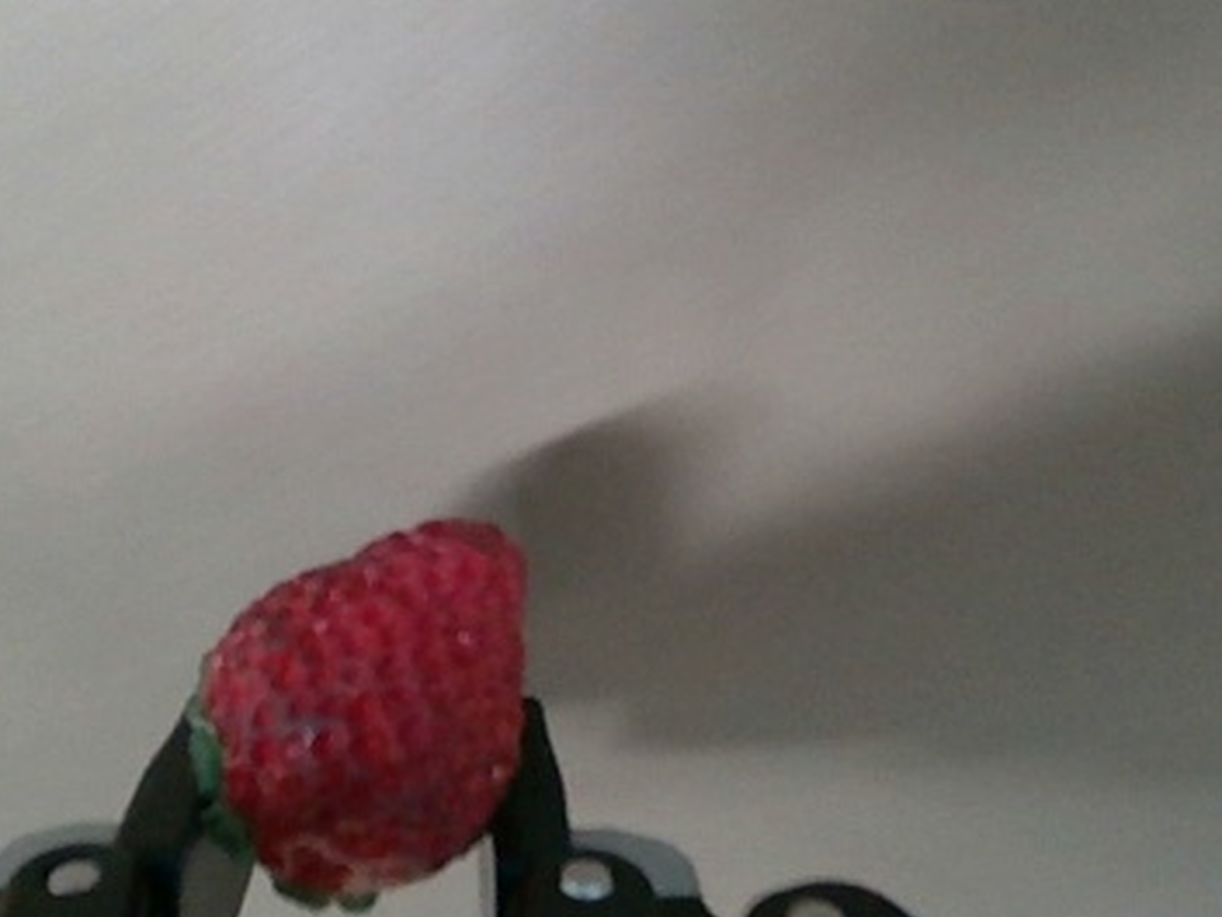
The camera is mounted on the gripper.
[request] open gripper how much for the strawberry at (355, 717)? Roughly is fine.
[reply] It's about 34 millimeters across.
[request] Where along the depth axis is the strawberry at (355, 717), counting from the camera? Roughly is fine.
[reply] 130 millimeters.
